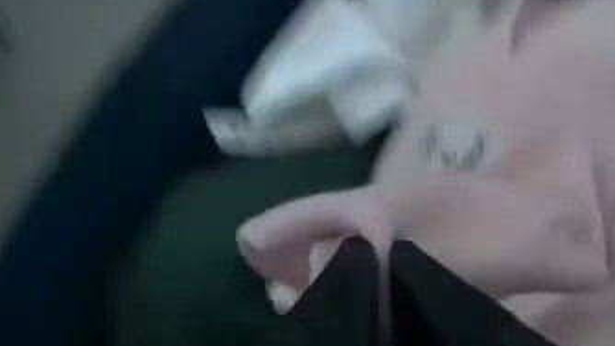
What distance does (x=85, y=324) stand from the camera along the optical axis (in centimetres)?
27.8

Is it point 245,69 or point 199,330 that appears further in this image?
point 245,69

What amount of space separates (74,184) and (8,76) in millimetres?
2086

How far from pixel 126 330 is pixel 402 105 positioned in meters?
0.16

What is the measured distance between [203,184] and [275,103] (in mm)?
53

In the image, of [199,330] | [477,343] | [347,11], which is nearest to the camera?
[477,343]

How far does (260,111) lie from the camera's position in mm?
296

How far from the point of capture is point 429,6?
0.31 m

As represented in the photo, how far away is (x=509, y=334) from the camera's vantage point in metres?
0.07

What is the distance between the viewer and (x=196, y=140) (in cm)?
32.9

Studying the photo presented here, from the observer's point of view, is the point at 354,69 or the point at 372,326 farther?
the point at 354,69

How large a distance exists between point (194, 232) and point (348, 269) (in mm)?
190

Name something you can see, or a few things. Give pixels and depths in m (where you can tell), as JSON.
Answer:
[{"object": "white garment", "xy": [352, 32], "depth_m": 0.295}, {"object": "pink garment", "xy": [566, 161]}]

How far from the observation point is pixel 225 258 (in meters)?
0.26

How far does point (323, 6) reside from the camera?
0.31 metres

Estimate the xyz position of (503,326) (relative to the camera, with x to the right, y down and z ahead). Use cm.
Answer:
(2.4, 1.9, 7.1)

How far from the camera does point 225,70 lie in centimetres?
33.7

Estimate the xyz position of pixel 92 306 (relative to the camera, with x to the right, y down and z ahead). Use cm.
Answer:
(-10.0, 6.2, 28.2)
